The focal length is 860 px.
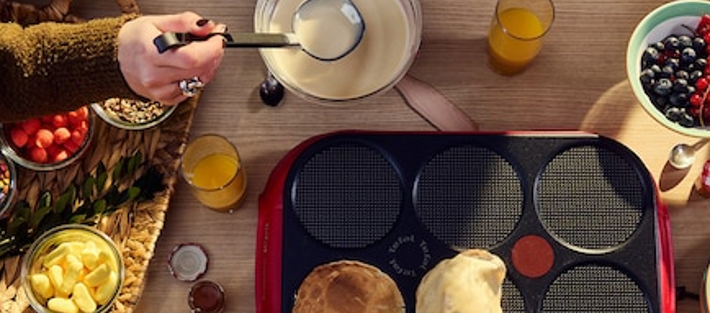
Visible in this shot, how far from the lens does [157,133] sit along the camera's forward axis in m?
1.46

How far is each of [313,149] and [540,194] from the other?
361mm

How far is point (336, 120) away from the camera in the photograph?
4.87ft

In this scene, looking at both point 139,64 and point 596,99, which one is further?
point 596,99

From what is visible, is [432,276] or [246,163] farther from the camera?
[246,163]

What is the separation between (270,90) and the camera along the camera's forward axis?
1467 millimetres

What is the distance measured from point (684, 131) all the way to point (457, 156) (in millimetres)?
346

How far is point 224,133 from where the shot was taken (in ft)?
4.89

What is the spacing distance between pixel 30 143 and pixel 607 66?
1.00m

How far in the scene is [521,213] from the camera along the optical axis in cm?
133

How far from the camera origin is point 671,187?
146 cm

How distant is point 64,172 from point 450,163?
2.13ft

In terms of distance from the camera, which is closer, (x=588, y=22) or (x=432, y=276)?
(x=432, y=276)

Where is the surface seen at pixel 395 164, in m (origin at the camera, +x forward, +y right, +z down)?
(1.35, 0.06, 0.01)

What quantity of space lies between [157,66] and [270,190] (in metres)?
0.27

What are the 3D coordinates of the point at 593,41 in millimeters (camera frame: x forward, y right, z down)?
(1528, 424, -204)

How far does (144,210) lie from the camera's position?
142 centimetres

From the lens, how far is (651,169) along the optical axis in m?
1.47

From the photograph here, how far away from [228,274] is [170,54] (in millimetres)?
400

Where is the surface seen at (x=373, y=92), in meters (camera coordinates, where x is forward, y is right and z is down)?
(1.32, 0.03, -0.10)

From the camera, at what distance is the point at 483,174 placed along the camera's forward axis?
4.44ft
